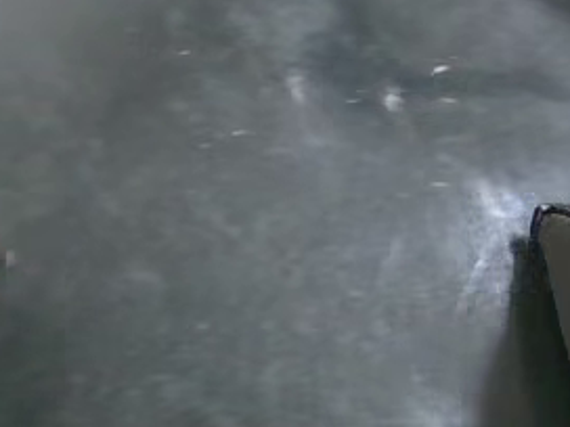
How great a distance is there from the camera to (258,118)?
0.394ft

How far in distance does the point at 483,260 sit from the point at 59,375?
0.055 meters

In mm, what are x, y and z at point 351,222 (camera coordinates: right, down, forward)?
(9, 1, 112)

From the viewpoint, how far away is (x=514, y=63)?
0.126 metres

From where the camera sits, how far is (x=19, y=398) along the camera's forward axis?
3.83 inches

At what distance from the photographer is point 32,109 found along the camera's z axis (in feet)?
0.395

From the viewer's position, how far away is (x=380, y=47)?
0.420ft

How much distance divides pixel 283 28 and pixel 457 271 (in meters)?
0.047

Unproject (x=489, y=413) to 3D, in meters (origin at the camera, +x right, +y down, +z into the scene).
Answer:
(0.023, 0.023, 0.099)

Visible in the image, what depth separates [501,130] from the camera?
4.73 inches

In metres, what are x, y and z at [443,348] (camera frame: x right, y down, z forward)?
(0.019, 0.016, 0.103)

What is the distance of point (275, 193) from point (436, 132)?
0.025 metres

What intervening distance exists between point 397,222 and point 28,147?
5.3 cm

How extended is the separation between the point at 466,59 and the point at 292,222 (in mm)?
39

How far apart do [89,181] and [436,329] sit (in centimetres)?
5.0

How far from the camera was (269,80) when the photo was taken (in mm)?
124

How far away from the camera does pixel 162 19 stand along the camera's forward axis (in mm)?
130

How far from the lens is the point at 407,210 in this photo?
11.3cm
